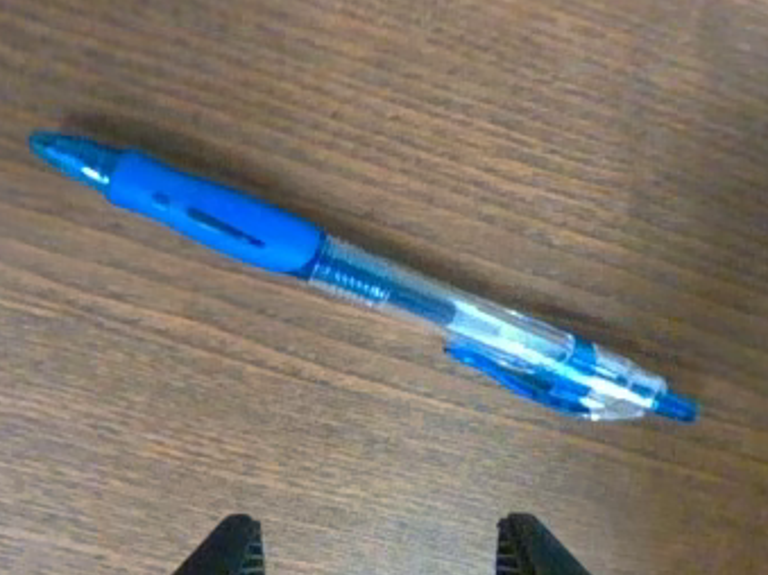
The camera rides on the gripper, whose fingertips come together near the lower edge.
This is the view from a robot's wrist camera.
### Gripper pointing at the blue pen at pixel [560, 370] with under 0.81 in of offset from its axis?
Nope.

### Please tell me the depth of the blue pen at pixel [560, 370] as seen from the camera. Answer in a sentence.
Looking through the camera, the blue pen at pixel [560, 370] is about 6.0 in away.

